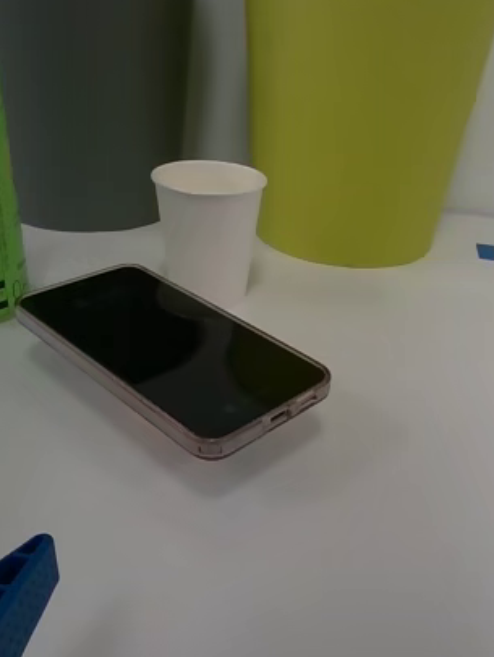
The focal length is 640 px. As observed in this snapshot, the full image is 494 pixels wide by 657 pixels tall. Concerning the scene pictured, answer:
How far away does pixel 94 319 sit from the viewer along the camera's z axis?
32.8cm

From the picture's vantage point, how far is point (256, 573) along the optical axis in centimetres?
23.8

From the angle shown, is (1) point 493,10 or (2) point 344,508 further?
(1) point 493,10

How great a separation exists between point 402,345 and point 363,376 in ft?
0.158

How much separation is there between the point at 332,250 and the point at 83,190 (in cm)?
20.3

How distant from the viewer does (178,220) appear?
0.393 meters

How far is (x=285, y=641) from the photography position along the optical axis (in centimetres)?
21.3

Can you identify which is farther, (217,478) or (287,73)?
(287,73)

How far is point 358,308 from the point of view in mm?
441

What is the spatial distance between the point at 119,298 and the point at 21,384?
2.68 inches

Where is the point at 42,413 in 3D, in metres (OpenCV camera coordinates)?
(-0.101, 0.043, 0.321)

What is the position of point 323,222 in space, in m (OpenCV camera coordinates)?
(0.059, -0.081, 0.490)

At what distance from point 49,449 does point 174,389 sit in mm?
70

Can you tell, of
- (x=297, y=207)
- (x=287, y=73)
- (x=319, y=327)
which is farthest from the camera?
(x=297, y=207)

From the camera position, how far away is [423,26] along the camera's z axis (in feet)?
1.340

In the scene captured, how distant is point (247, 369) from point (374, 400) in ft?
0.289

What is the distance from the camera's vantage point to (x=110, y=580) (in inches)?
9.22

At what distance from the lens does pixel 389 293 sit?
0.465 meters

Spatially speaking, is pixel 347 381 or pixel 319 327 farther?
pixel 319 327

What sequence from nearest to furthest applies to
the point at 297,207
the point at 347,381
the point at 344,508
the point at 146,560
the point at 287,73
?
the point at 146,560 < the point at 344,508 < the point at 347,381 < the point at 287,73 < the point at 297,207

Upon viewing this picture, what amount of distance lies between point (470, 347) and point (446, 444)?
0.109 m

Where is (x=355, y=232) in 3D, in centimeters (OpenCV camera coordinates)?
(8.4, -7.4, 49.0)

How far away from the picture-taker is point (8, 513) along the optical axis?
261 millimetres
